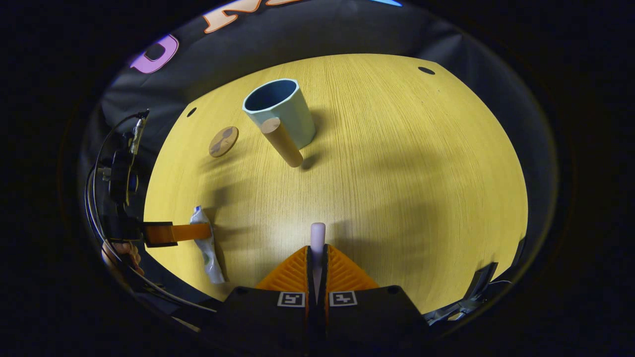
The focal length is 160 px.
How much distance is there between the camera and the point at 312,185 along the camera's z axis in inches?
8.29

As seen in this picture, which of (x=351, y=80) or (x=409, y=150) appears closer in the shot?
(x=409, y=150)

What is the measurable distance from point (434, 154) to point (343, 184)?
143 millimetres

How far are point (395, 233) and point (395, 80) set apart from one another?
34.8cm

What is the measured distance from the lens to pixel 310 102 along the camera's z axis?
0.272 meters

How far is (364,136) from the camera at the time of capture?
21.8 cm

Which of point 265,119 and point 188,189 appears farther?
point 188,189

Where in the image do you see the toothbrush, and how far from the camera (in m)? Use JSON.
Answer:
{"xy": [317, 235], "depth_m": 0.134}

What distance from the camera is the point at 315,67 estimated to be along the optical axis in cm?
33.3

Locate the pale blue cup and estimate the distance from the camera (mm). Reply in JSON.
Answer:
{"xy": [281, 111], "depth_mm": 153}

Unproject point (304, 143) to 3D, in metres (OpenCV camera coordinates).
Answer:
(-0.019, -0.067, 0.227)

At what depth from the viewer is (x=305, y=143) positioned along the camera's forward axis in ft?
0.749

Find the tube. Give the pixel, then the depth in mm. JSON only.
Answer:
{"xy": [205, 246], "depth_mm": 195}

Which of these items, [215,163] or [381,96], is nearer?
[381,96]

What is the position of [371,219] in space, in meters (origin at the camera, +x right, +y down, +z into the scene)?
(0.063, 0.048, 0.177)

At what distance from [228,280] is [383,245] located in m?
0.246

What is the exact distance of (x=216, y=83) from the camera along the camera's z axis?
42.8 centimetres

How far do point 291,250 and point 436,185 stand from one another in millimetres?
212

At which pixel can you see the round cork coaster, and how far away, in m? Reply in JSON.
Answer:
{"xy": [223, 141], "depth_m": 0.287}

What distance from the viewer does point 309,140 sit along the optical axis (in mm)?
229

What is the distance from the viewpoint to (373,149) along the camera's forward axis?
0.680ft
